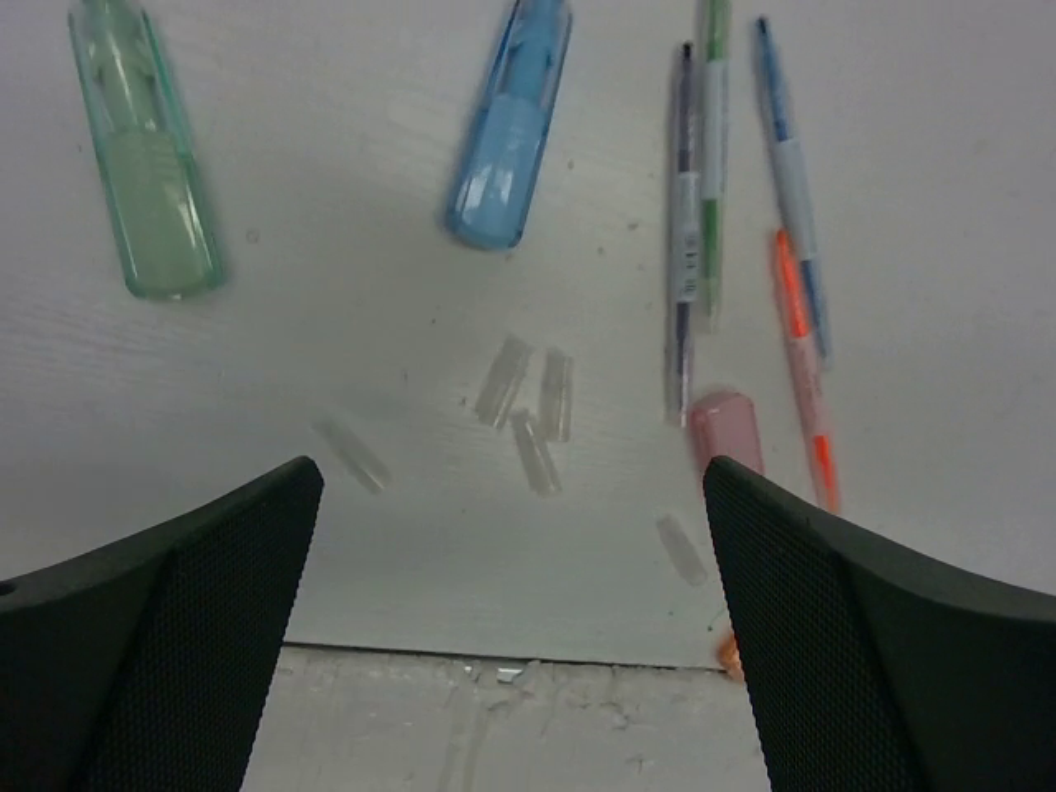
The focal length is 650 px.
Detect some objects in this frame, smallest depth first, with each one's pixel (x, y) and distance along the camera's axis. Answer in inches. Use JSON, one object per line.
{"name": "green plastic bottle", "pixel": [162, 223], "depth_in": 7.5}
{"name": "clear plastic strip", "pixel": [353, 454], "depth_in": 9.3}
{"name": "green pen", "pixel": [715, 66], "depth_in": 9.3}
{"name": "blue pen", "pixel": [685, 231], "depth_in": 9.7}
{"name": "clear plastic strip", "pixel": [492, 408], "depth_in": 9.7}
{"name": "clear plastic strip", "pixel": [556, 381], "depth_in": 9.9}
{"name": "blue pen", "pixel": [789, 164], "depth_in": 10.1}
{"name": "clear plastic strip", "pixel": [535, 456], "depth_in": 10.1}
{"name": "pink plastic object", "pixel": [721, 423], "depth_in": 10.6}
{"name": "orange pen", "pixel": [802, 350], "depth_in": 11.0}
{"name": "clear plastic strip", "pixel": [683, 556], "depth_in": 11.4}

